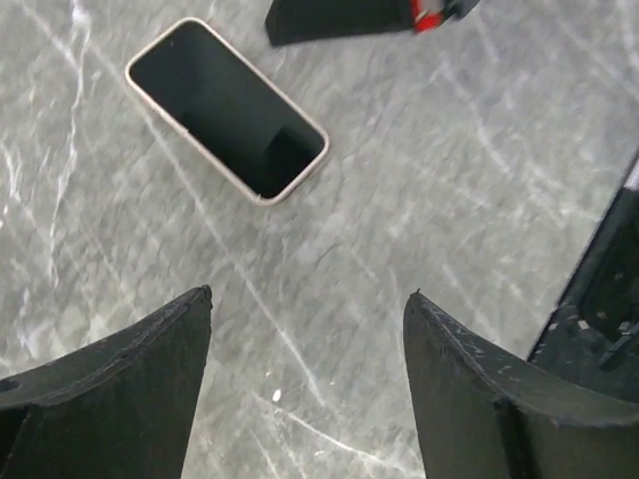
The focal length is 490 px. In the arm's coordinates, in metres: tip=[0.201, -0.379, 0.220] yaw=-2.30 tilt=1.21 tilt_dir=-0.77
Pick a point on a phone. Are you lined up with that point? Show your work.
Phone: at (195, 80)
Where the gripper would land if lowered straight down: (286, 358)
Gap right in the picture ≈ -0.078 m
Gap up in the picture ≈ 0.208 m
Picture right, in the arm's axes = (cos(yaw), sin(yaw)) = (cos(-2.30), sin(-2.30)) = (-0.666, -0.746)
Picture up, in the arm's axes = (-sin(yaw), cos(yaw)) = (0.746, -0.666)
Move = gap right * picture right + gap up * picture up = -0.078 * (-0.666, -0.746) + 0.208 * (0.746, -0.666) = (0.207, -0.080) m
New position = tip + move = (0.201, -0.379) + (0.207, -0.080) = (0.408, -0.459) m
Length of the move = sqrt(0.207^2 + (-0.080)^2) = 0.222 m
Lined up (within 0.02 m)? 0.222 >= 0.02, so no
